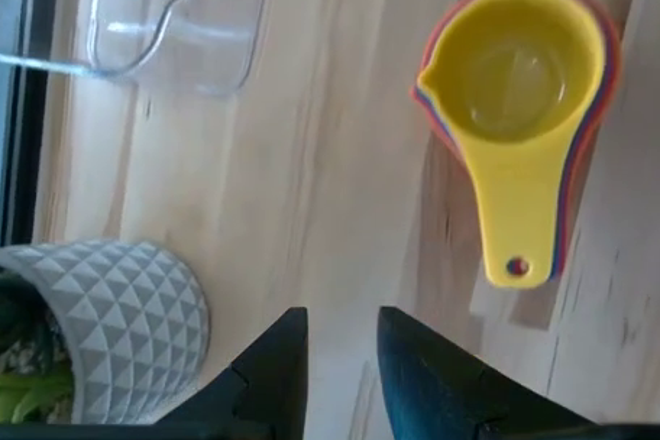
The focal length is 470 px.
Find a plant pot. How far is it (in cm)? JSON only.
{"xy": [119, 288], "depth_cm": 27.3}
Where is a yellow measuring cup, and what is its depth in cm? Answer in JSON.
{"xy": [514, 87], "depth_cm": 23.1}
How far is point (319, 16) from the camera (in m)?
0.304
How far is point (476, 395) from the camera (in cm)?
6.6
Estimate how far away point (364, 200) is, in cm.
30.1
